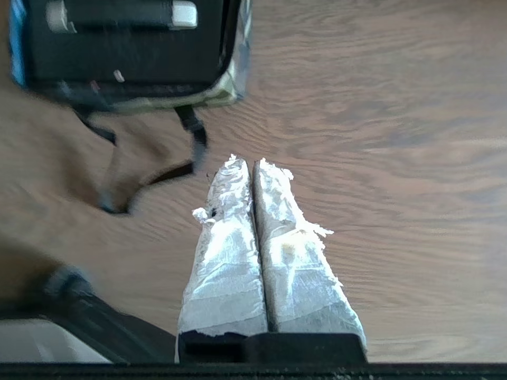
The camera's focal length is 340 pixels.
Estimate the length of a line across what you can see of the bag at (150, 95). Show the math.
Physical size: about 30.1 cm
Opposite edges: (40, 95), (244, 95)
Size in the image = 244 - 40 = 204 px
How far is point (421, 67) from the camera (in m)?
0.535
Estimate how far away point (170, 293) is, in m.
0.607
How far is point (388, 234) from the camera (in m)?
0.552
